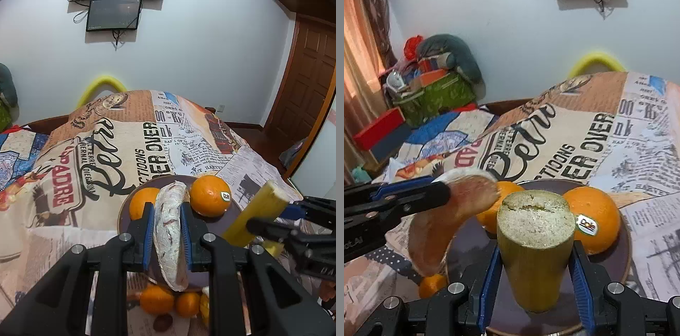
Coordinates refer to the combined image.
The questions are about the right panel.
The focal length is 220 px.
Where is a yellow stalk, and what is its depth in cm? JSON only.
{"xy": [535, 246], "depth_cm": 8.9}
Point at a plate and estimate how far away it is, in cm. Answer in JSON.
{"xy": [622, 253], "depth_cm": 19.2}
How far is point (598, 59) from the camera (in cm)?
111.5
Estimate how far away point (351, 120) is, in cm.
122.8
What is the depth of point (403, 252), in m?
0.24
